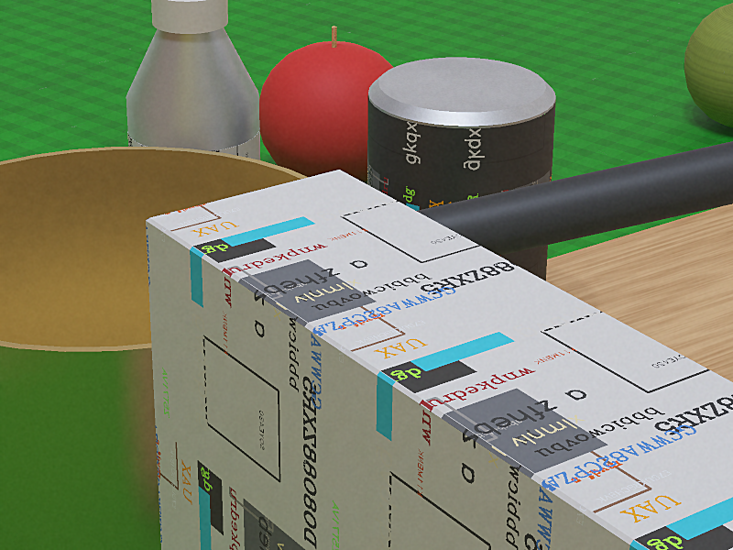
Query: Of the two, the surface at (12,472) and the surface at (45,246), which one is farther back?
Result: The surface at (45,246).
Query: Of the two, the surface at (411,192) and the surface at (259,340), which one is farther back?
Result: The surface at (411,192).
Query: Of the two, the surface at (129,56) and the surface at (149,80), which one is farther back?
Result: The surface at (129,56).
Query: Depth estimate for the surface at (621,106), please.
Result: About 102.0 centimetres.
